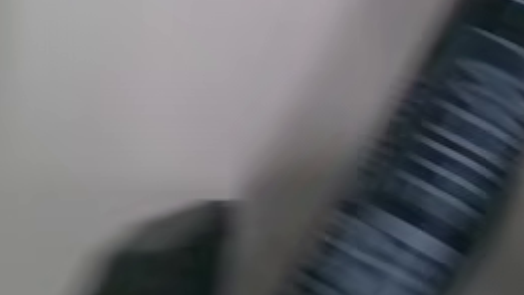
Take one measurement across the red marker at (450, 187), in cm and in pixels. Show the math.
Physical span ≈ 1.6 cm
Edge pixels: (376, 145), (497, 215)
Apparent span = √((497 - 376)² + (215 - 145)²) = 140 px
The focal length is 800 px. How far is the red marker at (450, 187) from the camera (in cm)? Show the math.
Distance from the camera = focal length · physical span / apparent span = 800 · 1.6 / 140 = 9.1 cm
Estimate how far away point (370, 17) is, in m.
0.11
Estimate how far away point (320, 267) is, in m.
0.09
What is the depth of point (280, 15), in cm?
11.1
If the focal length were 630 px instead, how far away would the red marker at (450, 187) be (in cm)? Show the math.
Distance from the camera = focal length · physical span / apparent span = 630 · 1.6 / 140 = 7.2 cm
